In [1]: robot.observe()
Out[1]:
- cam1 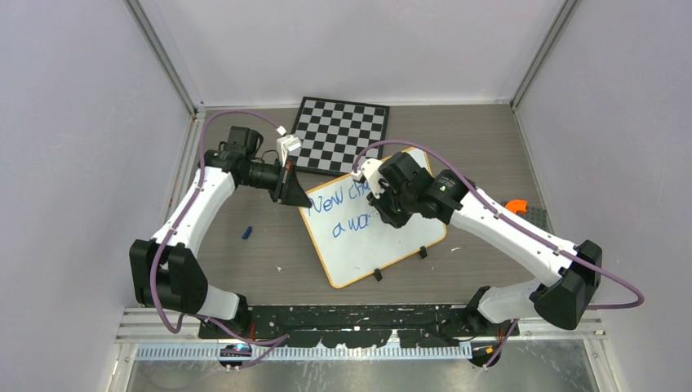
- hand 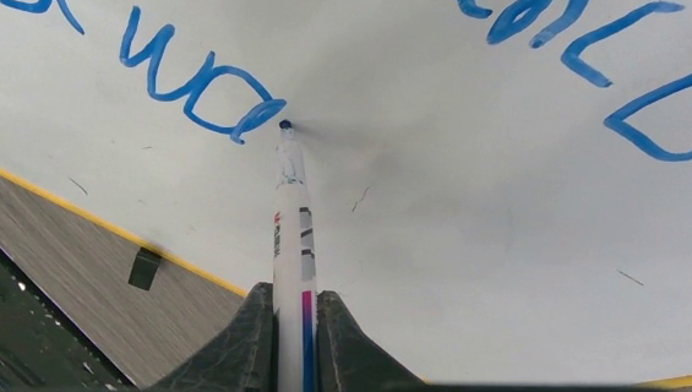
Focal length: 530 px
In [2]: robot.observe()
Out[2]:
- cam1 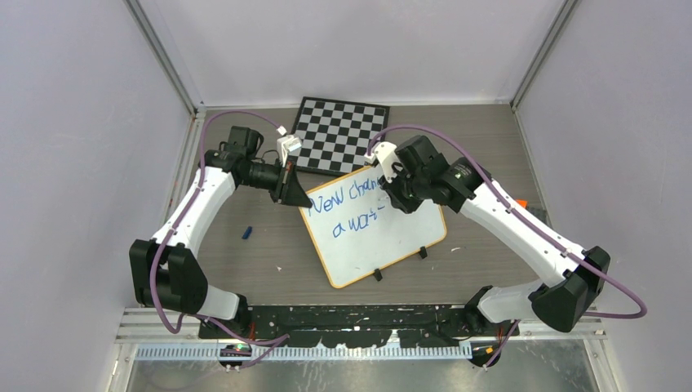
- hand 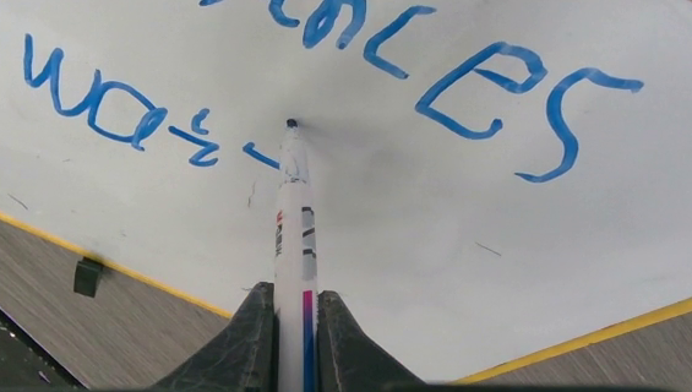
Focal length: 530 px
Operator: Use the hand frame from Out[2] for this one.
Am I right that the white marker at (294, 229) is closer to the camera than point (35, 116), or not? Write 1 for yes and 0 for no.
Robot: 1
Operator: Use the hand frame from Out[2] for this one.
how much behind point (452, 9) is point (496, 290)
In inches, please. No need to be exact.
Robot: 4
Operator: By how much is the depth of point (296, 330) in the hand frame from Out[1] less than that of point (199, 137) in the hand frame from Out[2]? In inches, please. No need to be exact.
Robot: 3
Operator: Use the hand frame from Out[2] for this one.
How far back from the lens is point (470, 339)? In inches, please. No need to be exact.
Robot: 10
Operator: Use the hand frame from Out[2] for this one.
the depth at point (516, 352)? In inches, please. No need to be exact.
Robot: 10
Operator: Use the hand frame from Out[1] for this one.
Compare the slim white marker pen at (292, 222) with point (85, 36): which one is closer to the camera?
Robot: slim white marker pen at (292, 222)
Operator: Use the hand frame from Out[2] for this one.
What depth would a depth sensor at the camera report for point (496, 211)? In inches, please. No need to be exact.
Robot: 7
